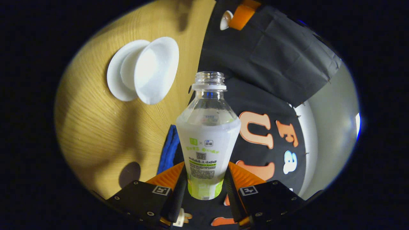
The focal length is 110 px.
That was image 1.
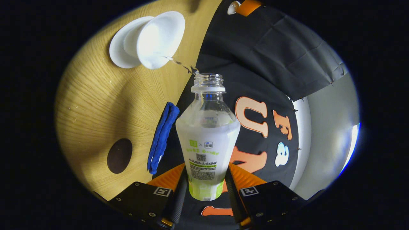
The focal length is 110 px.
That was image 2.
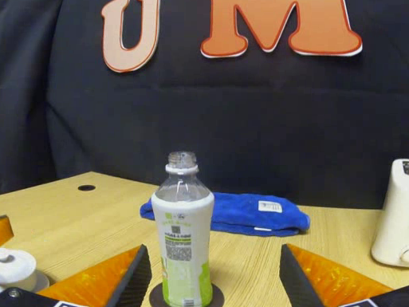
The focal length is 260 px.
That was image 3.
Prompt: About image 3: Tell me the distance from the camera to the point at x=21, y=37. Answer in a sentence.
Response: The camera sees the point at x=21, y=37 at a depth of 74.0 cm.

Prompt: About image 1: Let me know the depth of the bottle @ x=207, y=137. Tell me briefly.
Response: The bottle @ x=207, y=137 sits 7.1 cm from the camera.

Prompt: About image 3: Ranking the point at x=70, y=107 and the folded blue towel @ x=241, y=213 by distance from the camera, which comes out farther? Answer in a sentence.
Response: Of the point at x=70, y=107 and the folded blue towel @ x=241, y=213, the one farther from the camera is the point at x=70, y=107.

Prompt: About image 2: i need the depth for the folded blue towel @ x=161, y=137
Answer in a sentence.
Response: In camera coordinates, the folded blue towel @ x=161, y=137 has a depth of 42.1 cm.

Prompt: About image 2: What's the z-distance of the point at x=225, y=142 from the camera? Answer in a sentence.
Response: The z-distance from the camera to the point at x=225, y=142 is 7.6 cm.

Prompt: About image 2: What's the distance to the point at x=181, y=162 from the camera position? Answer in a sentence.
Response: The estimated depth of the point at x=181, y=162 from the camera is 47.6 cm.

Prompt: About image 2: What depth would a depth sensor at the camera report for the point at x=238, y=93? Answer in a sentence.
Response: The photo places the point at x=238, y=93 at a depth of 70.7 cm.

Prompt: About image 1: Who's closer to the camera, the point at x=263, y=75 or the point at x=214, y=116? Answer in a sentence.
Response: Of the point at x=263, y=75 and the point at x=214, y=116, the lower depth value goes to the point at x=214, y=116.

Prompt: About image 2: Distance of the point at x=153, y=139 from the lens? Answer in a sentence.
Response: From the look of it, the point at x=153, y=139 is 39.4 cm from the camera.

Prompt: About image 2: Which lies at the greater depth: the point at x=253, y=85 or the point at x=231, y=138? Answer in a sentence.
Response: Ranking the point at x=253, y=85 and the point at x=231, y=138 by depth, the farther comes out as the point at x=253, y=85.

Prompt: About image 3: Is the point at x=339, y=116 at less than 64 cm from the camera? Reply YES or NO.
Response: YES

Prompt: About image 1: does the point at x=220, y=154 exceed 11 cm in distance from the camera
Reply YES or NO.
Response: NO

